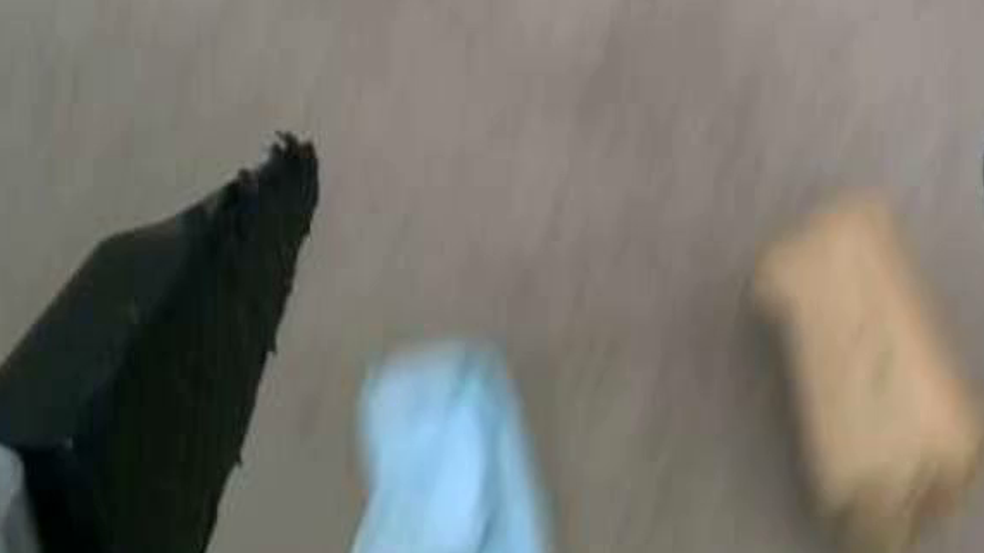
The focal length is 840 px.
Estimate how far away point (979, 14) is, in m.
0.732
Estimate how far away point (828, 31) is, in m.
0.704
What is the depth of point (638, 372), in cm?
54.9
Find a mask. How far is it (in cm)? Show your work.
Position in the image: (454, 500)
Edges: (364, 507), (549, 523)
Size in the image = √((549 - 364)² + (523 - 507)²) = 186 px
Actual size ≈ 10.8 cm
Distance = focal length × actual size / size in the image = 840 × 10.8 / 186 = 48.8 cm
